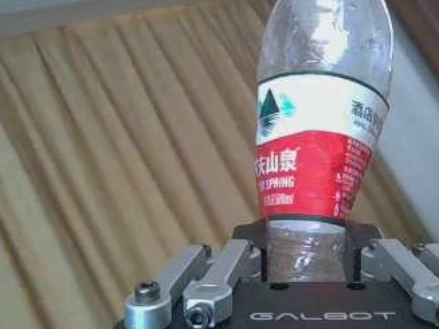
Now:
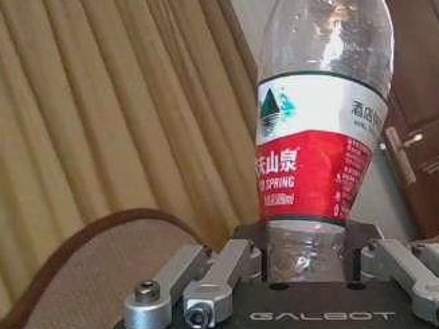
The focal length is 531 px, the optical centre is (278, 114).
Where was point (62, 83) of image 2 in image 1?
[161, 137]
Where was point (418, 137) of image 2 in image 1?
out of view
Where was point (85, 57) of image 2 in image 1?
[177, 108]
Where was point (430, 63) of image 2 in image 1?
out of view
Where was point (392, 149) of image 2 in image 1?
out of view
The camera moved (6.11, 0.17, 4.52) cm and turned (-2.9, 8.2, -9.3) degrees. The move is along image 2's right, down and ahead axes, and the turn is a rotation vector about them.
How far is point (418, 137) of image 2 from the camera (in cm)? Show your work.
Match in image 1: out of view, so can't triangulate
Estimated depth ≈ 215.9 cm
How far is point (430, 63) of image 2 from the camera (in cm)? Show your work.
Match in image 1: out of view, so can't triangulate
Estimated depth ≈ 235.3 cm
